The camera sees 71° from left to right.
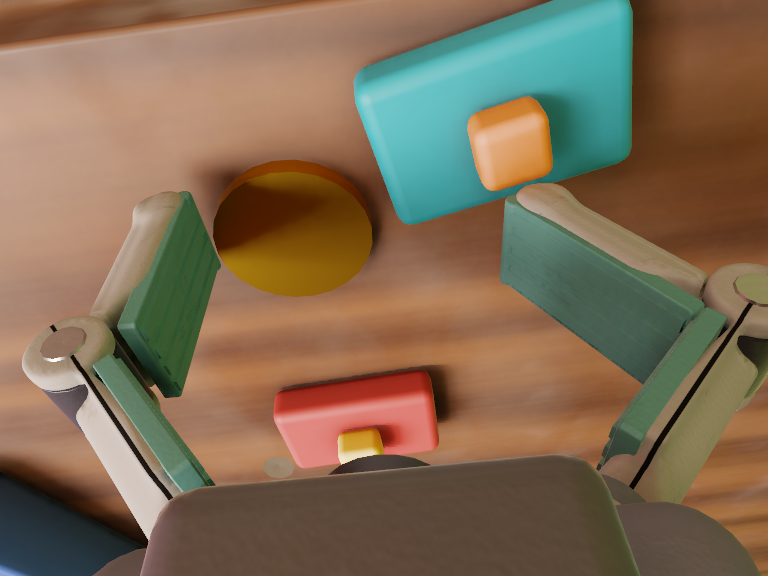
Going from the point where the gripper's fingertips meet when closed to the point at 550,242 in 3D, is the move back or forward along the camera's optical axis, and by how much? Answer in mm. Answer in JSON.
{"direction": "back", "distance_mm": 27}

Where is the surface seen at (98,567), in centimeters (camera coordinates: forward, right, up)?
(25.8, -13.7, -13.4)

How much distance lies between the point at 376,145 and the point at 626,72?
0.184 feet

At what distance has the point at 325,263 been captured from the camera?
0.515 feet

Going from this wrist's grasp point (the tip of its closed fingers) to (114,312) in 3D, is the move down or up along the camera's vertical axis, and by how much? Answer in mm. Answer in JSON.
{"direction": "down", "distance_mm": 23}

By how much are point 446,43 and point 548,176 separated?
4.0 cm

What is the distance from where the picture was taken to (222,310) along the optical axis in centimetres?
17.5

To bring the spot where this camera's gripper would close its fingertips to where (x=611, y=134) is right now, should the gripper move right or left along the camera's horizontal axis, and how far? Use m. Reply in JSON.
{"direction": "right", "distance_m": 0.054}

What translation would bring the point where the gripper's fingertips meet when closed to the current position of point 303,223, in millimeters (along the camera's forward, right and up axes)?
(11, -21, -1)

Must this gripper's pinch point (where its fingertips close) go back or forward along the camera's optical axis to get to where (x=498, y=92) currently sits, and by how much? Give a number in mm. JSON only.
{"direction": "back", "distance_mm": 19}

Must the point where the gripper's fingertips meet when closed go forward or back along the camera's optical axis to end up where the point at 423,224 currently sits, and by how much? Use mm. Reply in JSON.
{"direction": "forward", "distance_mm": 22}

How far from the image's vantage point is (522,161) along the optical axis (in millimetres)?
114

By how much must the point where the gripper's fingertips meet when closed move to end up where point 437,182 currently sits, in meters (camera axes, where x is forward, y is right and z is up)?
(-0.005, 0.014, 0.007)

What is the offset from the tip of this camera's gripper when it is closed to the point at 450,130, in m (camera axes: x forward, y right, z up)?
(-0.014, 0.016, 0.017)

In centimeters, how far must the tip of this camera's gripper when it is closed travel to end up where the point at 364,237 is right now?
1.7

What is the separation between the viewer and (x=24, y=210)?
14.4cm

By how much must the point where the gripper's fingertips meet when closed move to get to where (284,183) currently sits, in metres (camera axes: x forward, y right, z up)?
(0.002, -0.025, 0.008)

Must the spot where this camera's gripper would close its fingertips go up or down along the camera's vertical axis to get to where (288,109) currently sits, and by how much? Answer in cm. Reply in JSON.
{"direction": "up", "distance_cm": 2.5}

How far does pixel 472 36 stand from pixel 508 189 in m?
0.037

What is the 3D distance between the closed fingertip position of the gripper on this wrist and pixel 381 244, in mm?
27
